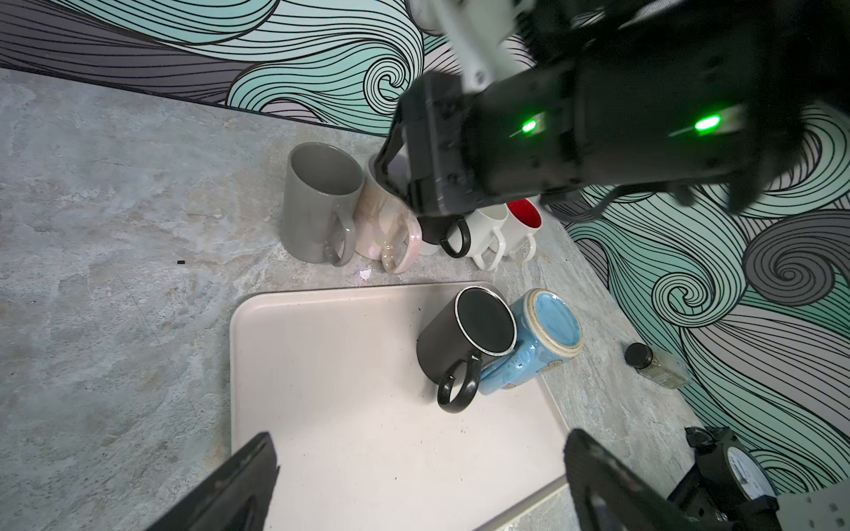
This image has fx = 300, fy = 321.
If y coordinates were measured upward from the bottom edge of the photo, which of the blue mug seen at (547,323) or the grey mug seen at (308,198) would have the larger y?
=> the grey mug
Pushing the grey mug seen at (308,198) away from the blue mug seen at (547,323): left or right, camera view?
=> left
